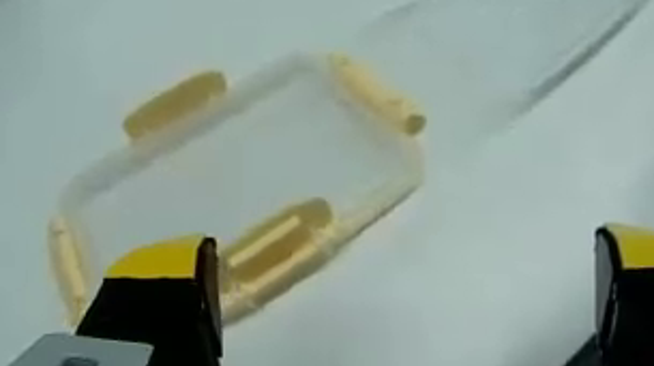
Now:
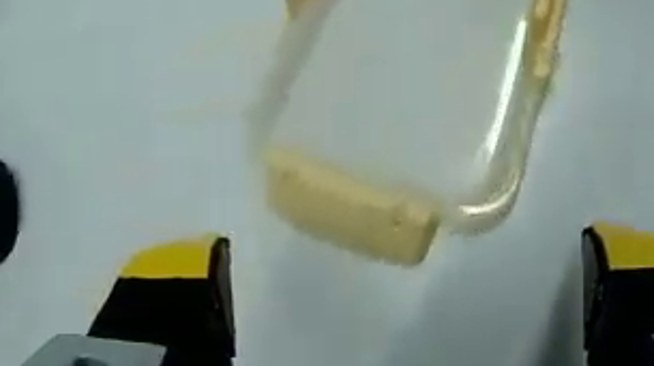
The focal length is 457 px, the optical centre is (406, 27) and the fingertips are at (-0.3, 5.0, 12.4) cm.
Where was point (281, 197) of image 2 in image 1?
[51, 243]
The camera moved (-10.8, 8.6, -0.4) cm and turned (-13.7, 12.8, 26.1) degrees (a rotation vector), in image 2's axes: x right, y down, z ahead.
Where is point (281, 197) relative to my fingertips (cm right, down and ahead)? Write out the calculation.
Match in image 1: (51, 243)
Lens distortion: too large to triangulate
Estimated depth: about 15.4 cm
Right of the camera: about -4.6 cm
Down from the camera: about 6.2 cm
From the fingertips = (right, down, depth) - fingertips = (-4.6, 6.2, 15.4) - (-0.3, 5.0, 12.4) = (-4.3, 1.2, 3.0) cm
Between the fingers? no
